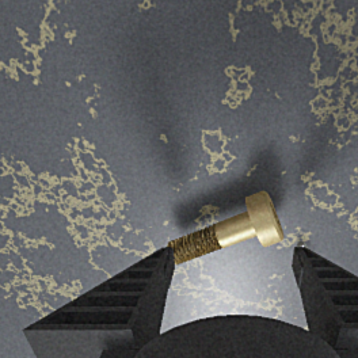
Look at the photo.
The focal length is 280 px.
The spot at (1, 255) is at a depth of 22 centimetres.
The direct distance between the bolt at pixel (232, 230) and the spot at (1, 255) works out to 17 centimetres.
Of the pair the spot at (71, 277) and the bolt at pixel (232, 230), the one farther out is the spot at (71, 277).
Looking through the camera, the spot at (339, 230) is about 16 centimetres away.
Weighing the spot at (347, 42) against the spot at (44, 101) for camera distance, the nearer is the spot at (347, 42).
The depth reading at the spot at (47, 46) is 16 centimetres.
